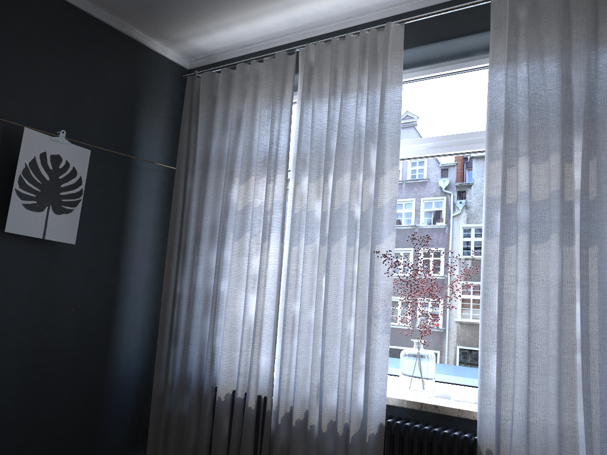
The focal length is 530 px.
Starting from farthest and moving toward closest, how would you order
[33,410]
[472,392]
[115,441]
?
[115,441] → [33,410] → [472,392]

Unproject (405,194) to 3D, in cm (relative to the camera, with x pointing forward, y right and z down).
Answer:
(305, 59, -24)

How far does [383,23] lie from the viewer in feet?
10.0

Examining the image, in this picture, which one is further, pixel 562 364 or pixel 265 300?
pixel 265 300

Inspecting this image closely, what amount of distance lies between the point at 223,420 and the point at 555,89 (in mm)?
2431

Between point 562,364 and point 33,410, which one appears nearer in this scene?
point 562,364

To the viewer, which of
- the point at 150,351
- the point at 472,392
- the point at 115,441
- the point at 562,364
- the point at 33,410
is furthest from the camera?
the point at 150,351

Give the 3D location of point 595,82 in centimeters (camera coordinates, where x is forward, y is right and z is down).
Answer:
(219, 122, -64)

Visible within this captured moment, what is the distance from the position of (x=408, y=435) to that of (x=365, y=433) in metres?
0.20

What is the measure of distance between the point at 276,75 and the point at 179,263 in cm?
134

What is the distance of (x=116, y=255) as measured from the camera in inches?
133

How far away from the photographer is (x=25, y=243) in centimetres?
290

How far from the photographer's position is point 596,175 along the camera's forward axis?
2139mm

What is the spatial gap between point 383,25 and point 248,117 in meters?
0.97

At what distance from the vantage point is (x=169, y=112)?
12.4ft

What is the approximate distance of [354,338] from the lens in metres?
2.59

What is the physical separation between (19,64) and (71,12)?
0.50 metres

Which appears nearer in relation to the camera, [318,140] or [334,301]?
[334,301]

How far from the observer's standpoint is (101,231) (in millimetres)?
3296

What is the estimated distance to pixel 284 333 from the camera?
2.84m

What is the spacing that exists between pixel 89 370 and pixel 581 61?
10.2 feet

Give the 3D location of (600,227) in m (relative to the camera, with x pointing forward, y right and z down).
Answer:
(2.11, 1.19, -0.03)

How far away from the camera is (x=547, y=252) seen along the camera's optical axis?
86.7 inches
